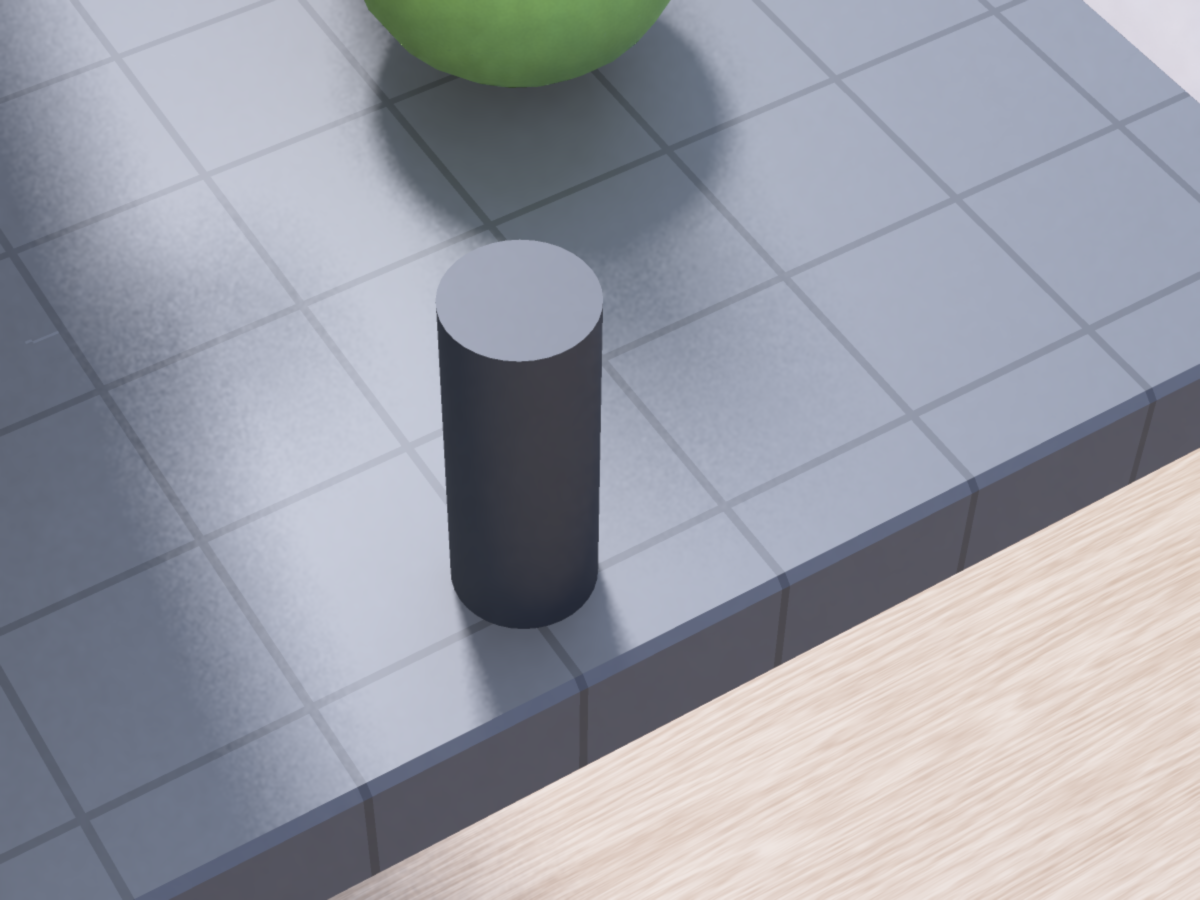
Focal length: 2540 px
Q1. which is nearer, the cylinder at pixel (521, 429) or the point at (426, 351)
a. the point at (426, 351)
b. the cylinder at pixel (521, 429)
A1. b

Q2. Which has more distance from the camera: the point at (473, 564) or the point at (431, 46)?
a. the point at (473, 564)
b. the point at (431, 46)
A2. b

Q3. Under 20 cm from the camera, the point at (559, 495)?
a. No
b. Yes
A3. a

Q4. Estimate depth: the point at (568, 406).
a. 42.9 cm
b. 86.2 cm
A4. a

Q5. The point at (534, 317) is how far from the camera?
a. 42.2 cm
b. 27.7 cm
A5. a

